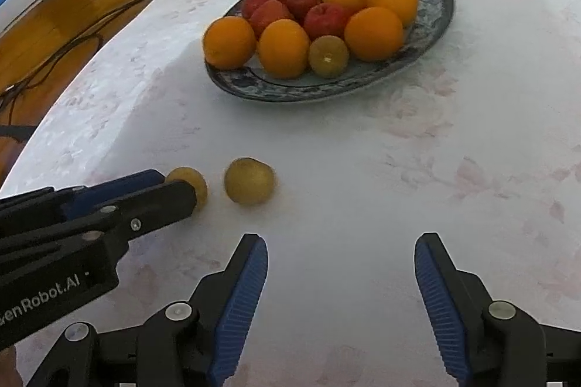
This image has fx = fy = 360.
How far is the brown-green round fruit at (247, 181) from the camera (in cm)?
17.3
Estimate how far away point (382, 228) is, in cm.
15.3
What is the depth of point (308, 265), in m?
0.150
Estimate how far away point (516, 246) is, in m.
0.133
